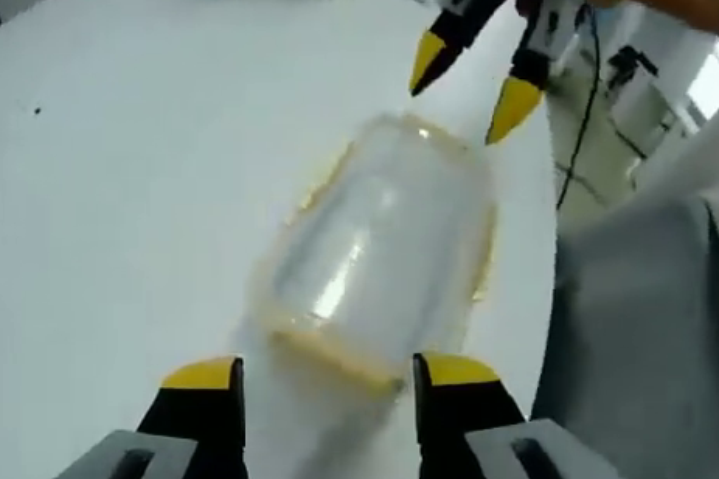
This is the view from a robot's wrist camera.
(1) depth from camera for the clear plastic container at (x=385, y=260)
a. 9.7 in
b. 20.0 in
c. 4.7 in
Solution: a.
